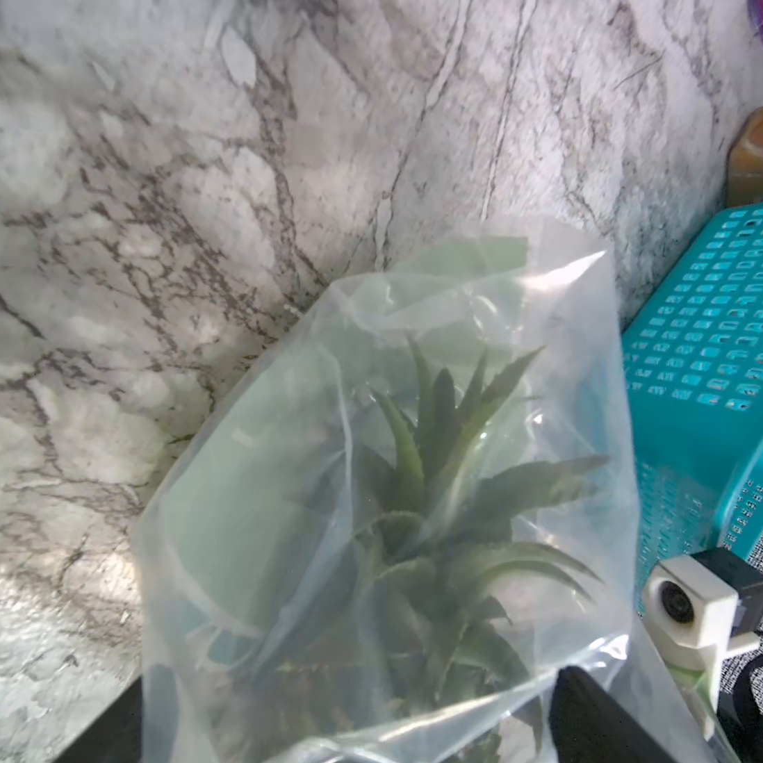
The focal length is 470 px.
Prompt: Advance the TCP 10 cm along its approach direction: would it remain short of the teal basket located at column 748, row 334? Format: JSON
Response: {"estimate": true}

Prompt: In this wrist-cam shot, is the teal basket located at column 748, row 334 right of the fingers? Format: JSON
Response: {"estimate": true}

